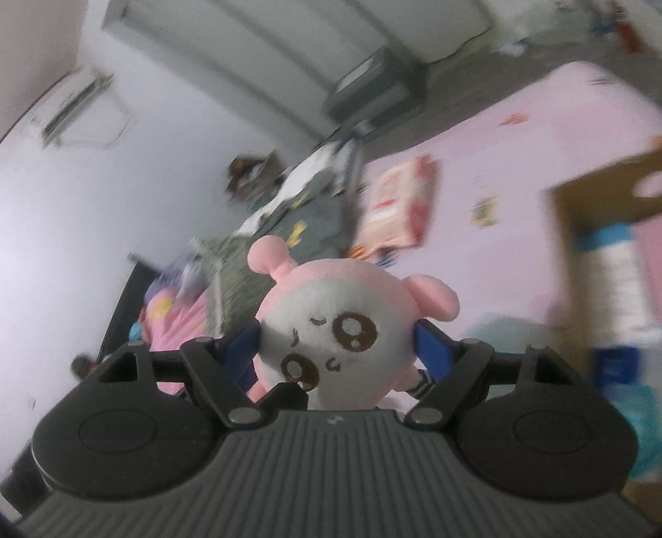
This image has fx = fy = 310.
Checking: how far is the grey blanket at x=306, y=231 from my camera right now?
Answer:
approx. 0.69 m
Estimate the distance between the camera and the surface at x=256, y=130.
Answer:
approx. 2.62 m
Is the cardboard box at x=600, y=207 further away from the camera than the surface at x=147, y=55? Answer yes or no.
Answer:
no
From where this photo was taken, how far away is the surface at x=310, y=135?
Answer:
approx. 2.88 m
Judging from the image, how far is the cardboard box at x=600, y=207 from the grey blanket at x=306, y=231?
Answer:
approx. 0.57 m
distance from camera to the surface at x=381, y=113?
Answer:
approx. 1.85 m
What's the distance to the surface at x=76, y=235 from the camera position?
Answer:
approx. 2.01 m
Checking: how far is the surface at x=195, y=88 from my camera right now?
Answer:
approx. 2.28 m
